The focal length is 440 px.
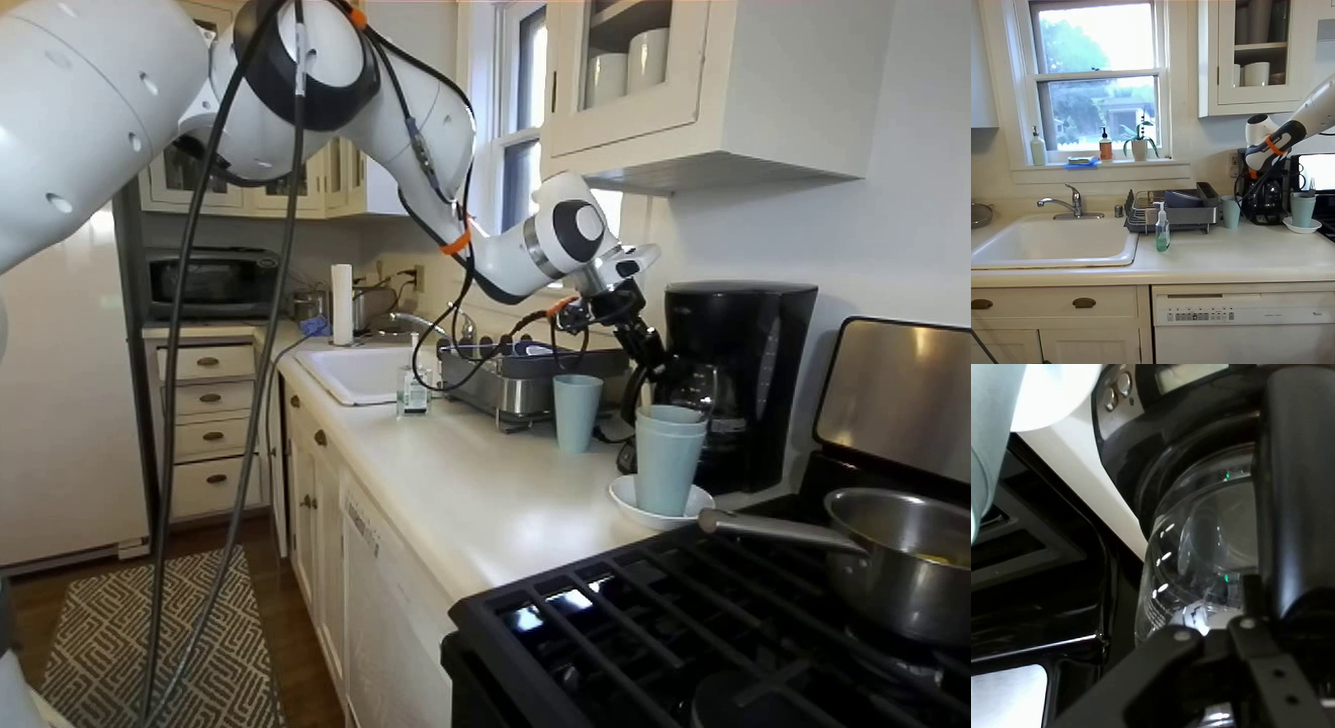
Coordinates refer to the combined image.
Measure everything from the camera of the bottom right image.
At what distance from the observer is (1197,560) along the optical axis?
0.686 ft

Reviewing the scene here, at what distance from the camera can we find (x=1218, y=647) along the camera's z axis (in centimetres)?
12.2

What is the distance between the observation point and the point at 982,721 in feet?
1.146

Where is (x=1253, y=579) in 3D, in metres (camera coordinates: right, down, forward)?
(0.036, 0.012, 0.155)

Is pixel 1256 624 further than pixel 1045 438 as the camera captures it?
No

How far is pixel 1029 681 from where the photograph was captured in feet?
1.092

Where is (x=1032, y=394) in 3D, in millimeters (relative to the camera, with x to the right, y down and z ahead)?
(-65, -84, 258)

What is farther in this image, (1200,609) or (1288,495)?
(1200,609)

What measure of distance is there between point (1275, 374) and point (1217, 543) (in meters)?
0.082

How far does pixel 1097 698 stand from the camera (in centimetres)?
9.8

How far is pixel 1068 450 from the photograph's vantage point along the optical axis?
332 millimetres

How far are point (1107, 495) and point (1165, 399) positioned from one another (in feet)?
0.513

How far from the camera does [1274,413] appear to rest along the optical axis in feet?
0.477

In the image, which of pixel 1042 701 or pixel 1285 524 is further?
pixel 1042 701

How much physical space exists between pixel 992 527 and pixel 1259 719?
0.319 metres

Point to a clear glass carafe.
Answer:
(1204, 535)

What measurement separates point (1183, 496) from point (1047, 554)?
18.5 cm

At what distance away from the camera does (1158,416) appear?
22.5 cm

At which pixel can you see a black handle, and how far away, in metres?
[1313,481], 0.130 metres
